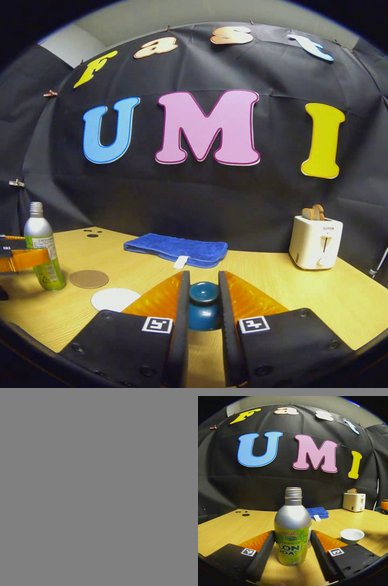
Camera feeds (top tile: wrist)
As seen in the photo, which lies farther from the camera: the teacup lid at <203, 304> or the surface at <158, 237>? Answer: the surface at <158, 237>
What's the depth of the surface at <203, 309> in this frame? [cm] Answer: ~9.1 centimetres
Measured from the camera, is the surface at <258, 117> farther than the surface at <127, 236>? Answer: no
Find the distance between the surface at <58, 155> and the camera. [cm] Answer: ~83.8 centimetres
